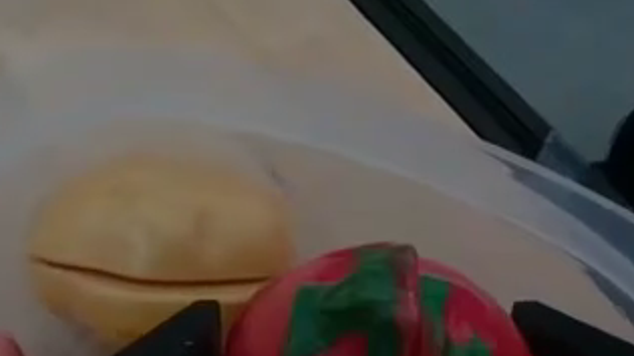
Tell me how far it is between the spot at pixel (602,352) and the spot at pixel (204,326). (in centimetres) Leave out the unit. 5
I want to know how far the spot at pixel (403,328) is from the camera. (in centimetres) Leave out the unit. 8
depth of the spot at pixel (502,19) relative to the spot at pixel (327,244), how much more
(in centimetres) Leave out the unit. 115
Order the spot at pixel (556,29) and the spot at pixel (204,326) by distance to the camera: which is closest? spot at pixel (204,326)
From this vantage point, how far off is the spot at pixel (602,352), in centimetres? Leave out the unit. 8
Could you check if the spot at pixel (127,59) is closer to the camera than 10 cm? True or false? False.
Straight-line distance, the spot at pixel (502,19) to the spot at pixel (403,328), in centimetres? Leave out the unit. 134
